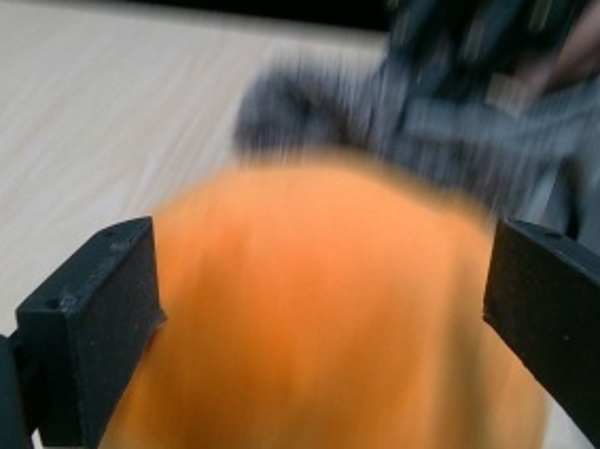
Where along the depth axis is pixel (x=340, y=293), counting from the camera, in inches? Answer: 4.8 inches
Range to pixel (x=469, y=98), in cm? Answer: 16.7 centimetres
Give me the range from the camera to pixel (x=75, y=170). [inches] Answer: 10.9 inches
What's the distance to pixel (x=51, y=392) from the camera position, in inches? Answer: 2.6 inches
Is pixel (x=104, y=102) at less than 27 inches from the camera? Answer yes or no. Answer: yes
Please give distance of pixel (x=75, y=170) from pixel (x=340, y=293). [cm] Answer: 22.0 centimetres
